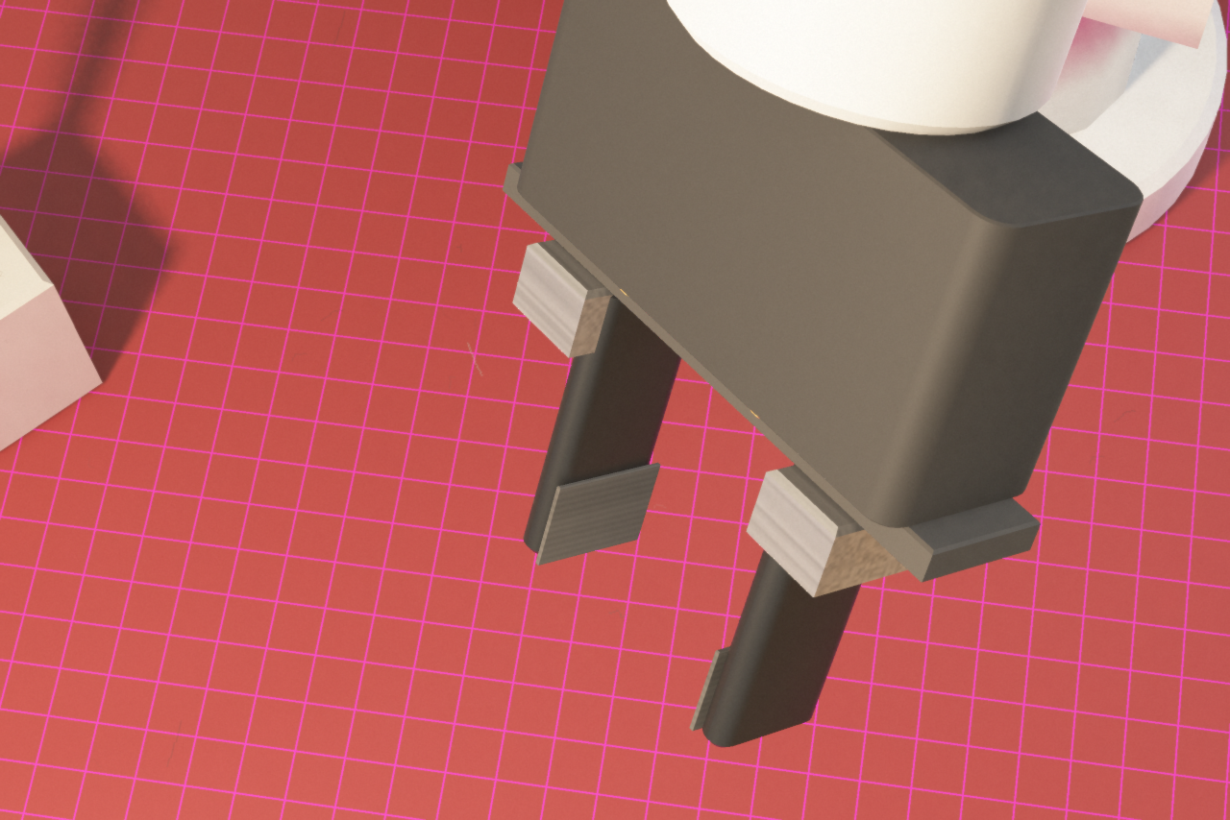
The distance between the lens and the point at (733, 371) is 39.3 cm.
Measured from the camera, the closer of the point at (768, 559) and the point at (1144, 37) is the point at (768, 559).
From where the picture was taken, the point at (1111, 26) is about 76.3 cm away.
The range from the camera to the point at (1184, 106) is 82.0 cm.
